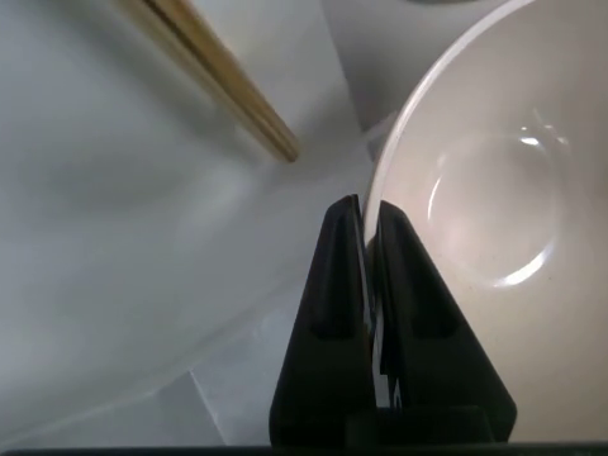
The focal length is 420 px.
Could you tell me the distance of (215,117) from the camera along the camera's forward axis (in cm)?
17.3

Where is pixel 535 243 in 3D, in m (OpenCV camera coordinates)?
(0.094, 0.006, 0.161)

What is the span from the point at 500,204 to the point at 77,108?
0.15 meters

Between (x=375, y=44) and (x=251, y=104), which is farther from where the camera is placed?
(x=375, y=44)

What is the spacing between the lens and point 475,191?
0.511 feet

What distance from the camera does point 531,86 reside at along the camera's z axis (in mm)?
138

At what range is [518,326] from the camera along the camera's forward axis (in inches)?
6.07

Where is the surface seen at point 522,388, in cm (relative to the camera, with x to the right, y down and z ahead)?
(7.9, 5.8, 14.3)

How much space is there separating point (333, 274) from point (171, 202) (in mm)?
145

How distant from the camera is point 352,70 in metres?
0.34

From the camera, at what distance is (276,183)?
0.25 meters

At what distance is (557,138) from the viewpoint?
15.1 cm

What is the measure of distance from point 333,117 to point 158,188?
0.10 m

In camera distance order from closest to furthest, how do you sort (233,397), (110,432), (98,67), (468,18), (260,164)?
(98,67) < (260,164) < (468,18) < (110,432) < (233,397)

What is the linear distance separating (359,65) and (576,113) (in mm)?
217

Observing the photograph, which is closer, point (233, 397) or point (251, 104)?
point (251, 104)

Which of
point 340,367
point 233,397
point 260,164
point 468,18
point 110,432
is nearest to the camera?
point 340,367

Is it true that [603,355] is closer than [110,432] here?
Yes

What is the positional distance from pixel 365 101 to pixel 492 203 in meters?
0.20

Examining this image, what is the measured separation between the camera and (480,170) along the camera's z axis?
15.4cm

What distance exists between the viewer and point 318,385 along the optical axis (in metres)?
0.07

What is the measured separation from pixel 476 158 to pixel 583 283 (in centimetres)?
6.7

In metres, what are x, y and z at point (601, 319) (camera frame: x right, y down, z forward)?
(0.114, 0.035, 0.149)
